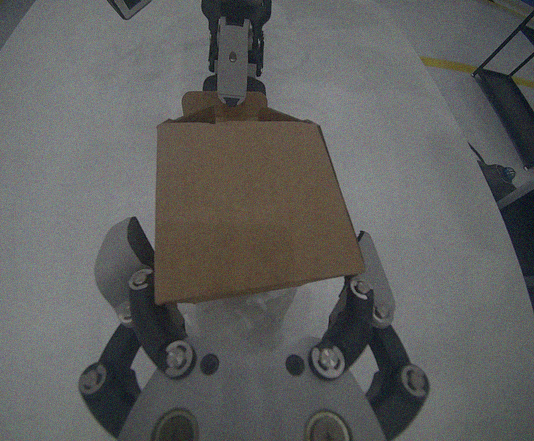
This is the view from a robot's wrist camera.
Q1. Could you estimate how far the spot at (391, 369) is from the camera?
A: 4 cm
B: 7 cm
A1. B

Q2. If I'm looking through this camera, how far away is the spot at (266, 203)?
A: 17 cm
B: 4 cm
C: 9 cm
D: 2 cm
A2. C

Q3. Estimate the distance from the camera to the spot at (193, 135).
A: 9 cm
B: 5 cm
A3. A

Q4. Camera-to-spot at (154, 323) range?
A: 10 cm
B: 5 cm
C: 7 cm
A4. C

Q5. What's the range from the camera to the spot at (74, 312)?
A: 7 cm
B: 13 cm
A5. B

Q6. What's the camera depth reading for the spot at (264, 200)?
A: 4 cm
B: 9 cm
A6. B

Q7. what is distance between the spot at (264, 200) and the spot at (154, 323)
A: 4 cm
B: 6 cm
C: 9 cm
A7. B

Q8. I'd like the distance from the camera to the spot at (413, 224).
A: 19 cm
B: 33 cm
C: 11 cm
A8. A

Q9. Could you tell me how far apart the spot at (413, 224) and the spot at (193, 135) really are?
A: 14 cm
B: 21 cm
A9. B

